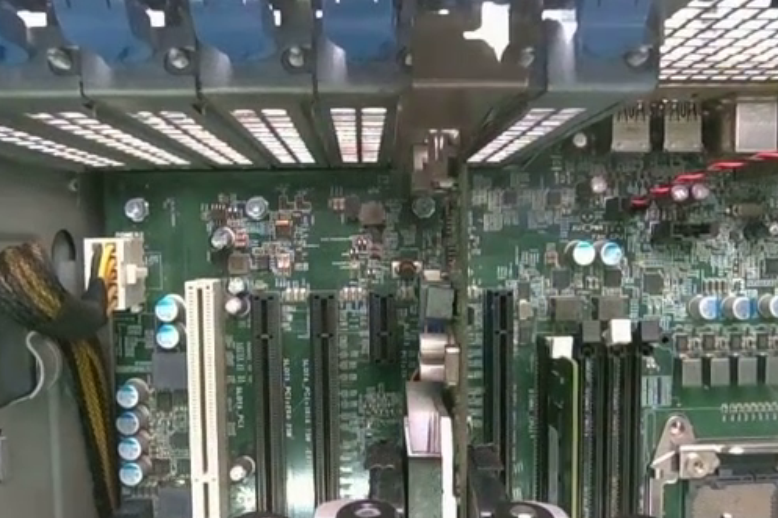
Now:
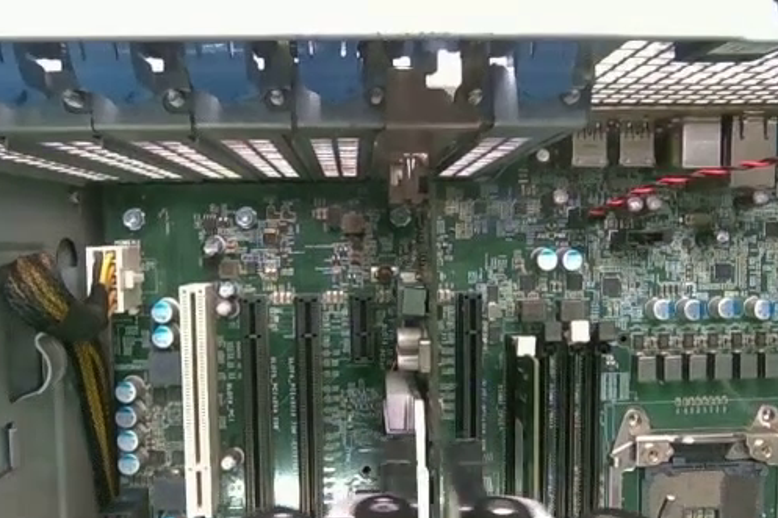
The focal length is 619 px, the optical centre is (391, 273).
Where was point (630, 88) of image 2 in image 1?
[684, 60]
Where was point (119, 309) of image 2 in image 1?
[120, 306]
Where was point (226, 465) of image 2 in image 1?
[235, 475]
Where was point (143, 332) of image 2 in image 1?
[146, 332]
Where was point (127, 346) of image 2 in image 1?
[129, 347]
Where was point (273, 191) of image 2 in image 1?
[286, 179]
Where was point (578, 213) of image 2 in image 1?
[618, 203]
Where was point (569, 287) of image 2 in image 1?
[606, 283]
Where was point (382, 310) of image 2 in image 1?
[404, 308]
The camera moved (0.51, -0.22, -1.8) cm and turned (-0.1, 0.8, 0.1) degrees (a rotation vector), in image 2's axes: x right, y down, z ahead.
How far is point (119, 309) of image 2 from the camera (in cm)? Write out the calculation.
In image 1: (120, 306)
Lens distortion: small
Without the rotation = (120, 306) rotated by (0.1, -0.8, -0.1) degrees = (110, 306)
Shift in x = 110 - 119 = -9 px, too small to triangulate
Estimated depth ≈ 21.0 cm
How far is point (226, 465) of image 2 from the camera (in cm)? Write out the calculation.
In image 1: (235, 475)
Lens distortion: small
Without the rotation = (235, 475) rotated by (0.1, -0.8, -0.1) degrees = (226, 475)
Shift in y = 475 - 465 = 10 px
Pixels from centre = 475 - 273 = 202 px
Depth = (focal length · move down - pixels from centre · move ahead) / shift = (619 · (-0.22) - 202 · (-1.8)) / 10 = (-136.18 - (-363.6)) / 10 = 227.42 / 10 = 22.7 cm
